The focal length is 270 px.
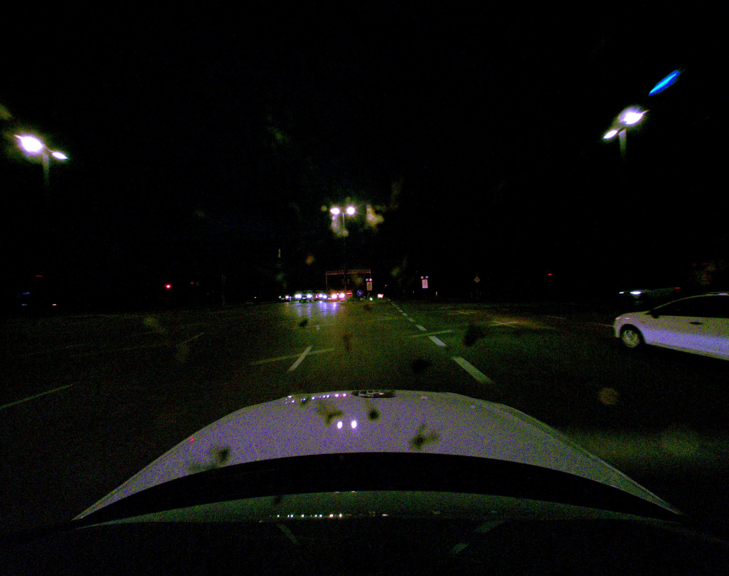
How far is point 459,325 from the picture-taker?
1151cm

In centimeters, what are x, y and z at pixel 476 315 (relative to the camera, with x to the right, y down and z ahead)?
(605, 162, 1542)

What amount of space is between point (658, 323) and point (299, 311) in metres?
18.9

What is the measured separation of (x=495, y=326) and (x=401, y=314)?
654cm

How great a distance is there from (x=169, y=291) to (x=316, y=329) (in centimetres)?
4372

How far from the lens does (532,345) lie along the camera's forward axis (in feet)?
23.7

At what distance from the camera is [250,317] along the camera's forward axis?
17118 millimetres

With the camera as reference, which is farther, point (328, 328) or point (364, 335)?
point (328, 328)

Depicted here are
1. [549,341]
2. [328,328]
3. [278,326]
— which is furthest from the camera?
[278,326]

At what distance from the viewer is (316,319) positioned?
48.3 ft

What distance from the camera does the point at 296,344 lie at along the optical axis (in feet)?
26.0

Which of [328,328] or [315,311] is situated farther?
[315,311]

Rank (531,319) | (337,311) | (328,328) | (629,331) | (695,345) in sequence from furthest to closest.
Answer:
(337,311)
(531,319)
(328,328)
(629,331)
(695,345)

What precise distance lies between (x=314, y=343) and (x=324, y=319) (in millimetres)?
7081

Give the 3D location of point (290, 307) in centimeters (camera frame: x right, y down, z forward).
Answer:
(-758, 202, 2625)

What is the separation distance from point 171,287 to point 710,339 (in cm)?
5429

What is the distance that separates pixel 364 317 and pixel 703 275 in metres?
45.9

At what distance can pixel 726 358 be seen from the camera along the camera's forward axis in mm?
4824

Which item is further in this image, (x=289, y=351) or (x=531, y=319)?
(x=531, y=319)

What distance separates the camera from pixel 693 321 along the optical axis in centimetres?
531

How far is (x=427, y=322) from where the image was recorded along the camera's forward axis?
12.7m

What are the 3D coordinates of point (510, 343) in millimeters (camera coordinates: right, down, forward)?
(3844, 1540, 7452)

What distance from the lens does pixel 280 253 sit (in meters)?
33.6
